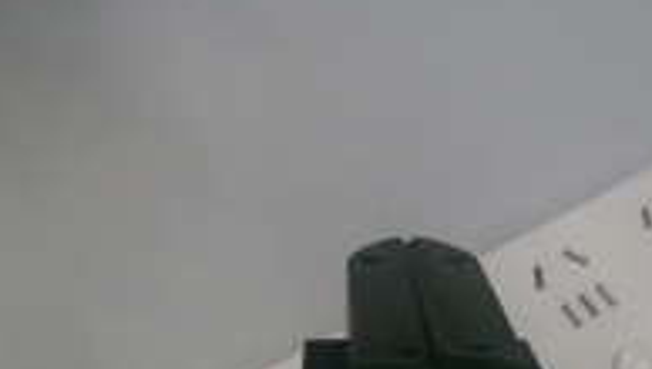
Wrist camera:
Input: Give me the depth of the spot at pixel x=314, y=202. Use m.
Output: Measured from the camera, the spot at pixel x=314, y=202 is 0.26 m away.
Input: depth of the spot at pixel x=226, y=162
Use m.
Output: From the viewpoint of this photo, the spot at pixel x=226, y=162 is 0.27 m away.
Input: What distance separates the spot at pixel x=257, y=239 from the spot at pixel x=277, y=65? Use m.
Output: The vector from the spot at pixel x=257, y=239 to the spot at pixel x=277, y=65 has a length of 0.08 m.
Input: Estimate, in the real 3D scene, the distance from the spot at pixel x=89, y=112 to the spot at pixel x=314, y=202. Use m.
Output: distance from the spot at pixel x=89, y=112 to the spot at pixel x=314, y=202 is roughly 0.10 m
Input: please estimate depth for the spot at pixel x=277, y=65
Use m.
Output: From the viewpoint of this photo, the spot at pixel x=277, y=65 is 0.30 m away.
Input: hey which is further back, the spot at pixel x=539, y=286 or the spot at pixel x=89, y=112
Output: Ranking the spot at pixel x=539, y=286 and the spot at pixel x=89, y=112 by depth, the farther comes out as the spot at pixel x=89, y=112.
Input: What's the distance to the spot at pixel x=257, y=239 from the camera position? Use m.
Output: The camera sees the spot at pixel x=257, y=239 at a depth of 0.25 m.
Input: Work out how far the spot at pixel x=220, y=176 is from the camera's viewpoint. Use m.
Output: The z-distance from the camera to the spot at pixel x=220, y=176 is 0.27 m.
